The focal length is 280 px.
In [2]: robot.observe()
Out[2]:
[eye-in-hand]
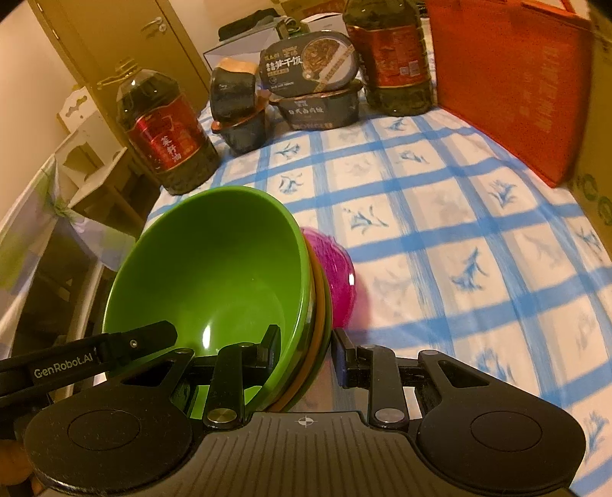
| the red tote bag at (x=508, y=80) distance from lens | 11.2 inches |
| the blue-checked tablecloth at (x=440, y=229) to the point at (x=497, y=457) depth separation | 12.1 inches |
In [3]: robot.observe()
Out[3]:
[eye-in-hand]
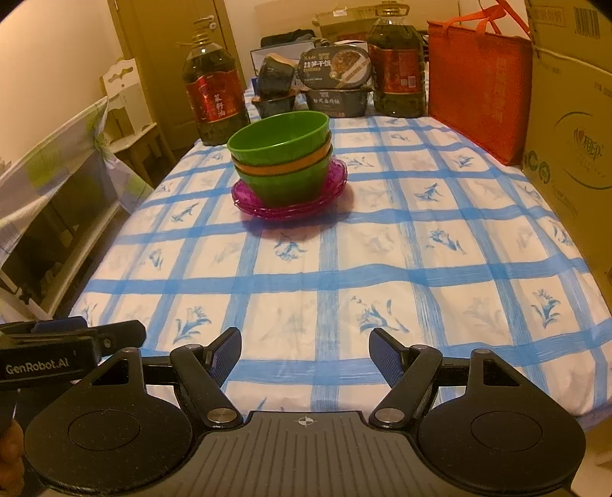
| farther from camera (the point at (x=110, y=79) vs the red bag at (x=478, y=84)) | the point at (x=110, y=79) |
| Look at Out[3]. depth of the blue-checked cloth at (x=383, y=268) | 13.2 inches |
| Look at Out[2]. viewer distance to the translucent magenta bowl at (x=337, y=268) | 12.2 inches |
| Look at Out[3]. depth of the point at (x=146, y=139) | 57.9 inches |
